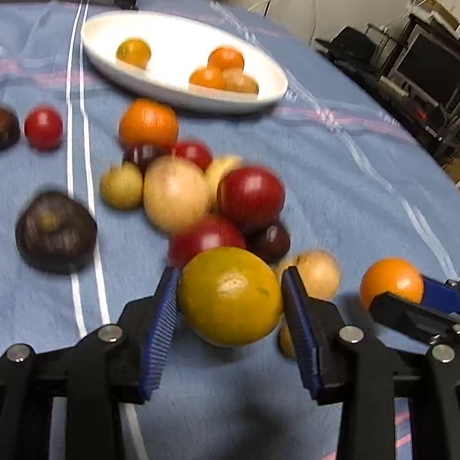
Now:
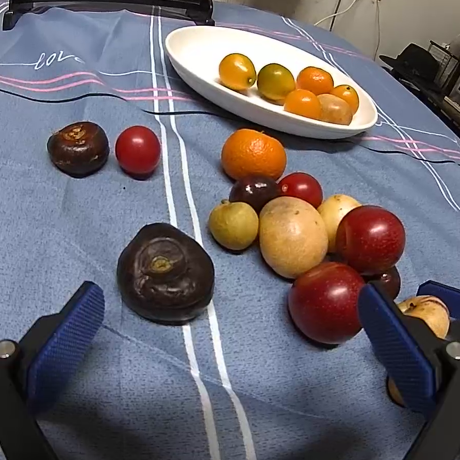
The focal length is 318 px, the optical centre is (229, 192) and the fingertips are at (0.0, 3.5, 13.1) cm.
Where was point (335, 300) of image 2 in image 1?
[203, 248]
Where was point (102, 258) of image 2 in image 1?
[6, 221]
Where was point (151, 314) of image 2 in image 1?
[42, 266]
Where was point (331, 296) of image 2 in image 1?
[198, 244]
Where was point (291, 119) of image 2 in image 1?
[192, 94]
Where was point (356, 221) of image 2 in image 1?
[230, 176]
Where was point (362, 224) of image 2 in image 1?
[236, 178]
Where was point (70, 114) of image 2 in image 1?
out of view
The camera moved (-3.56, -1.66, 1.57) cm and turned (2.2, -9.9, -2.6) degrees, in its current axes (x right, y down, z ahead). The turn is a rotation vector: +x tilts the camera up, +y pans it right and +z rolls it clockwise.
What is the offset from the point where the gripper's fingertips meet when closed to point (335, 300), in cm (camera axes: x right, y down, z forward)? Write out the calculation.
Same point in image 1: (203, 248)
Lens distortion: too large to triangulate
Depth ~ 13.0 cm
Right of the camera ~ 4.7 cm
Down from the camera ~ 4.8 cm
Offset = (right, down, depth) - fingertips = (4.7, 4.8, 13.0) - (0.0, 3.5, 13.1) = (4.7, 1.3, -0.1) cm
Between the fingers? maybe
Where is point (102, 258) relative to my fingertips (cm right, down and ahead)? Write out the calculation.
Same point in image 1: (6, 221)
Lens distortion: significant, but it mostly cancels in the depth
With the camera's turn undone = (6, 221) rotated by (-2.2, 9.9, 2.6) degrees = (78, 222)
Disparity in y = 222 - 258 = -36 px
Pixels from centre = 222 - 192 = 30 px
Depth = (focal length * move down - pixels from centre * move ahead) / disparity = (318 * (-1.66) - 30 * 1.57) / (-36) = (-527.88 - 47.1) / (-36) = -574.98 / (-36) = 16.0 cm
Right of the camera ~ -6.9 cm
Down from the camera ~ 3.6 cm
Offset = (right, down, depth) - fingertips = (-6.9, 3.6, 16.0) - (0.0, 3.5, 13.1) = (-6.9, 0.1, 2.9) cm
Between the fingers? no
